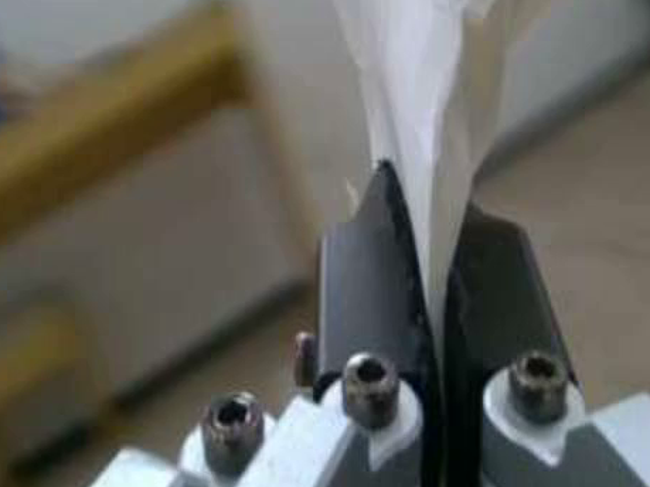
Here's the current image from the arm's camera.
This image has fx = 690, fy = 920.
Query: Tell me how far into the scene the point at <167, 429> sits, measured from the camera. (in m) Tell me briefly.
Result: 2.04 meters, roughly.
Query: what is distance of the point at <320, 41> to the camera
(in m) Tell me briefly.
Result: I'd estimate 2.42 meters.
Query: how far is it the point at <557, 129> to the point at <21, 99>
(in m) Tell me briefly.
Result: The distance is about 1.82 meters.
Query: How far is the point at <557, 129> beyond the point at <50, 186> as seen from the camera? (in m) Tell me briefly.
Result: The gap is 0.49 meters.
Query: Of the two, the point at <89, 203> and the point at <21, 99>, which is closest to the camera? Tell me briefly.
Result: It's the point at <21, 99>.
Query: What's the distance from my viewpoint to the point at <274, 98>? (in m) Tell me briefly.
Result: The point at <274, 98> sits about 2.39 meters away.
